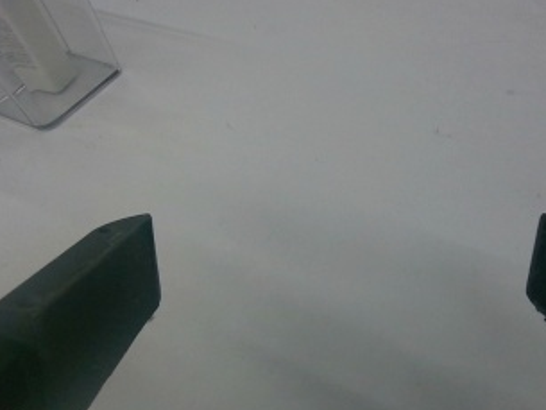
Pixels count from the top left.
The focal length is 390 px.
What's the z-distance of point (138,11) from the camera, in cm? It's about 27.6 centimeters away.
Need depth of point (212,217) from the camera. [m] About 0.163 meters from the camera.
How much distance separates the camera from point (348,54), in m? Close to 0.222 meters.
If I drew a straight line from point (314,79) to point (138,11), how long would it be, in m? Estimated: 0.148 meters.
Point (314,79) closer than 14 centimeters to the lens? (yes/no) No.
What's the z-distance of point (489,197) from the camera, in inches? About 6.0 inches from the camera.
